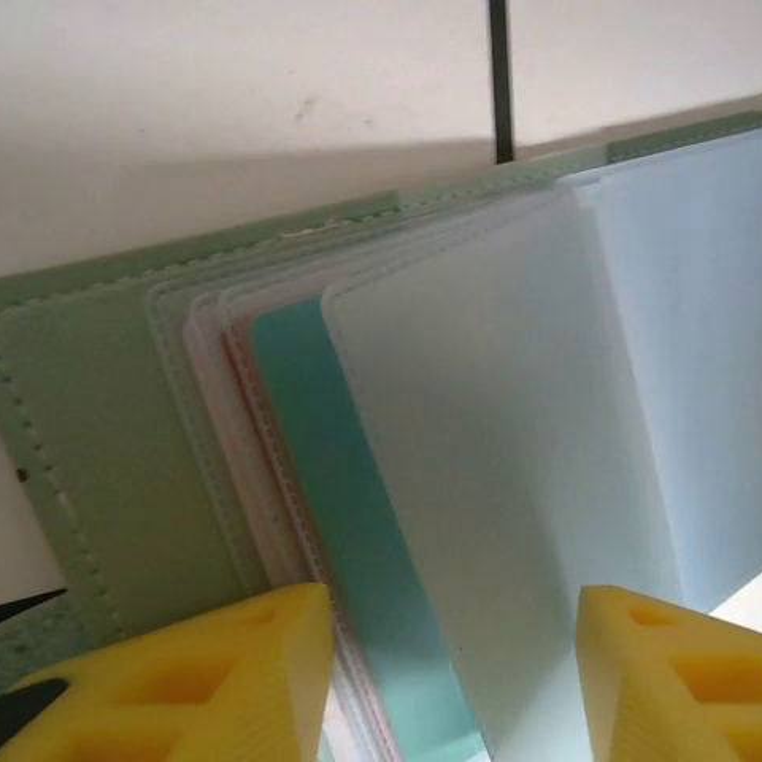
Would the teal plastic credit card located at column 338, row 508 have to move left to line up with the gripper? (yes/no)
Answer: No.
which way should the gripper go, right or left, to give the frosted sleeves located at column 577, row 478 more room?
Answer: Left.
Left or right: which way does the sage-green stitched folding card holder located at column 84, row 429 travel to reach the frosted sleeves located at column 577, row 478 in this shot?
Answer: Right.
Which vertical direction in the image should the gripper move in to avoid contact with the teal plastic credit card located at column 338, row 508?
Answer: Down.
